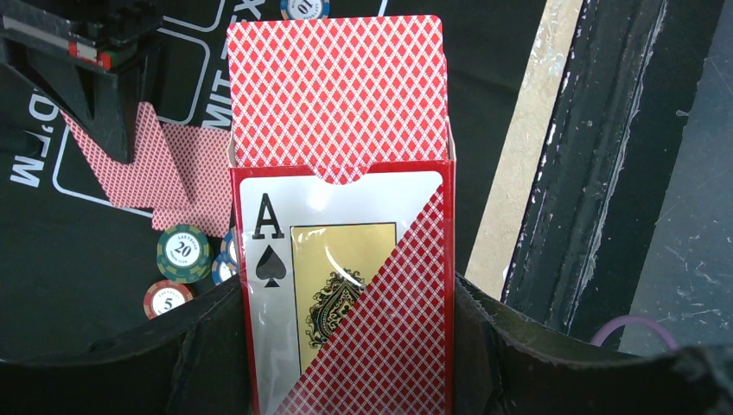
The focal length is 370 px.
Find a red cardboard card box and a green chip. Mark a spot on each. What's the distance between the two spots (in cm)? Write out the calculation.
Red cardboard card box: pixel (342, 155), depth ≈ 10.7 cm
Green chip: pixel (184, 250), depth ≈ 28.5 cm
Offset across the image ≈ 14.4 cm
Depth offset = 28.5 − 10.7 = 17.8 cm
Straight-line distance = √(offset across the image² + depth offset²) = √(14.4² + 17.8²) = 22.9 cm
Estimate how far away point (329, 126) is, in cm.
10.7
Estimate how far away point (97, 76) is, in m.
0.217
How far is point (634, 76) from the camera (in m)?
0.313
